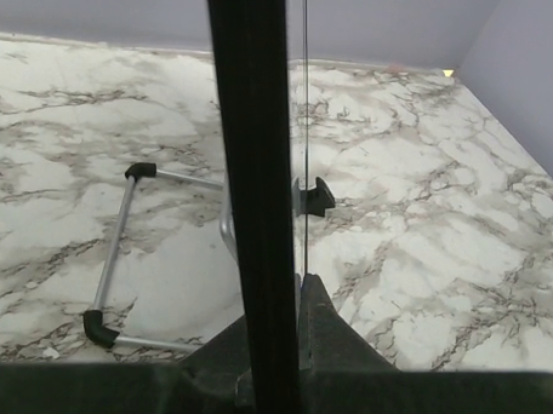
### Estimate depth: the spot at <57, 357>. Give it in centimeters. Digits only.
27.1

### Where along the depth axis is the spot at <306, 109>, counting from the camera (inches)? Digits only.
20.7

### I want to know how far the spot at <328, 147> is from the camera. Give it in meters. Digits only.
0.499

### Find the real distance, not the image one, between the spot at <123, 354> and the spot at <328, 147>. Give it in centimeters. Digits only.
29.9

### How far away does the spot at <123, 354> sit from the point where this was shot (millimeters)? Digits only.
285

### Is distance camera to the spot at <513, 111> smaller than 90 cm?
Yes

